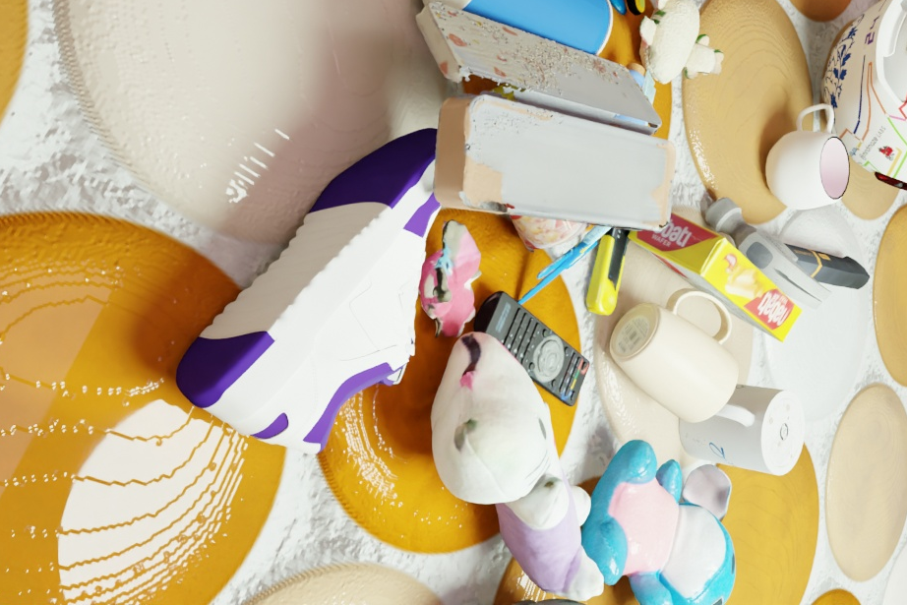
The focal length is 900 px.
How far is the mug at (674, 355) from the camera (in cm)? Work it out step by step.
Edges: (688, 290), (689, 422)
Physical size ~ 12.3 cm
Apparent size = sqrt((689 - 688)**2 + (422 - 290)**2) = 132 px
Depth = focal length * physical size / apparent size = 900 * 12.3 / 132 = 83.9 cm
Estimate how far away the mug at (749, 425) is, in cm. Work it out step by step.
Edges: (678, 430), (805, 430)
Physical size ~ 12.7 cm
Apparent size = 805 - 678 = 127 px
Depth = focal length * physical size / apparent size = 900 * 12.7 / 127 = 90.0 cm
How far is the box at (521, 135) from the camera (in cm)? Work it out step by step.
Edges: (435, 148), (673, 148)
Physical size ~ 17.0 cm
Apparent size = 673 - 435 = 238 px
Depth = focal length * physical size / apparent size = 900 * 17.0 / 238 = 64.3 cm
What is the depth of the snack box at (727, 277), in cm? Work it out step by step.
Edges: (638, 231), (788, 334)
Physical size ~ 17.4 cm
Apparent size = sqrt((788 - 638)**2 + (334 - 231)**2) = 182 px
Depth = focal length * physical size / apparent size = 900 * 17.4 / 182 = 86.0 cm
